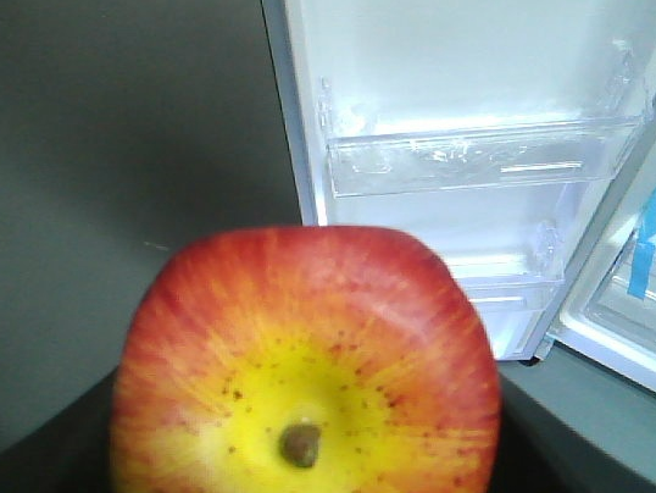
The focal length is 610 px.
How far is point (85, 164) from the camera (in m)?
1.60
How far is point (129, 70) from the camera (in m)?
1.71
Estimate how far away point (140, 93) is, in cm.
167.0
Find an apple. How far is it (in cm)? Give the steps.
Pixel: (306, 403)
Edges: (114, 399), (500, 399)
Apparent size = 500 - 114 = 386 px
Physical size: about 6.7 cm
Depth = focal length * physical size / apparent size = 610 * 6.7 / 386 = 10.6 cm
